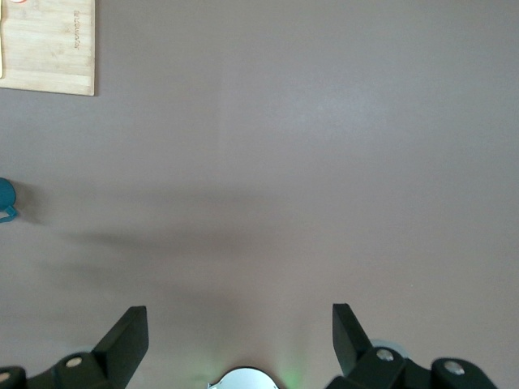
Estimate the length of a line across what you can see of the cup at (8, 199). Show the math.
Actual size ≈ 8.7 cm
Opposite edges: (8, 181), (8, 220)
Size in the image = 220 − 181 = 39 px
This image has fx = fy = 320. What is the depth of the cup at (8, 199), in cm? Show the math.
Distance = focal length × actual size / size in the image = 320 × 8.7 / 39 = 71.4 cm
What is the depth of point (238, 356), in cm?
72.4
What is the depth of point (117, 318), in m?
0.720
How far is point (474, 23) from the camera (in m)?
0.580
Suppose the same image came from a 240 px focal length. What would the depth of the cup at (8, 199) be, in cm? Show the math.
Distance = focal length × actual size / size in the image = 240 × 8.7 / 39 = 53.5 cm
